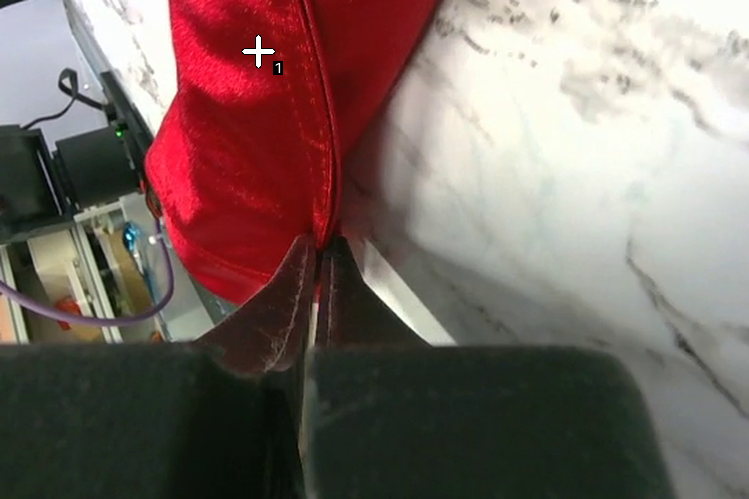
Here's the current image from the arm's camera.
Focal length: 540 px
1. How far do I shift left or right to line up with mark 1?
left: 0.4 inches
